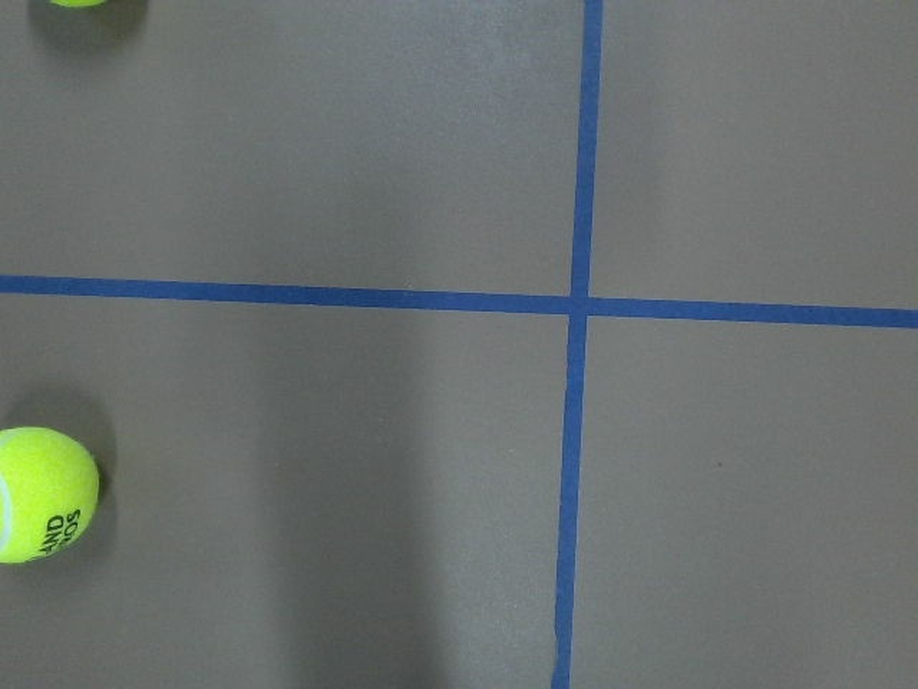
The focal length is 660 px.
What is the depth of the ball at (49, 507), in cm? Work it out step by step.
Actual span ≈ 6.2 cm
Opposite edges: (49, 429), (49, 554)
Span in pixels = 554 - 429 = 125 px
Depth = focal length * actual span / span in pixels = 660 * 6.2 / 125 = 32.7 cm
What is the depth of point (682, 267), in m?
0.363
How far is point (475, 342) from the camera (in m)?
0.368
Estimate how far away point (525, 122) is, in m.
0.363
